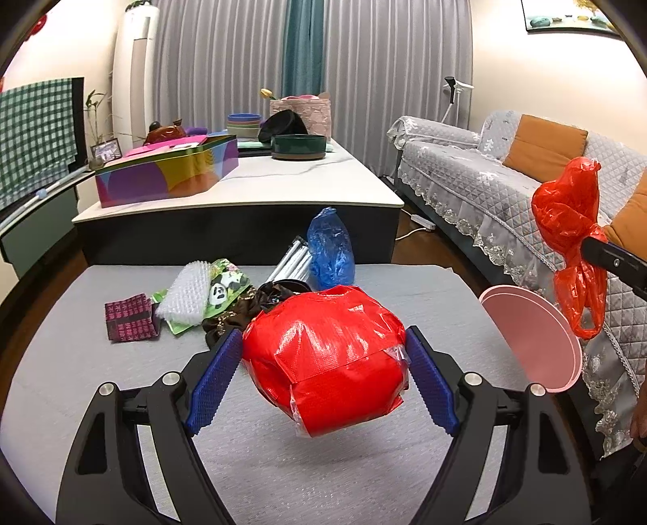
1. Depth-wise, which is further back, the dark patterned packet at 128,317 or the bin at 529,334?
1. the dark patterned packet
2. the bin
2
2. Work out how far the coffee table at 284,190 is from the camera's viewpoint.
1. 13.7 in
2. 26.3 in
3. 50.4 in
1
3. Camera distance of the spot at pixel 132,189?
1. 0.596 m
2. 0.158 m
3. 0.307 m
3
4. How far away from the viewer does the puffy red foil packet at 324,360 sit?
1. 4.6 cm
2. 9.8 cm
2
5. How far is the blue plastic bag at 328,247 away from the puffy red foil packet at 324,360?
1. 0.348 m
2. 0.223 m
2
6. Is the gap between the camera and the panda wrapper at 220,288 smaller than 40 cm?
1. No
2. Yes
2
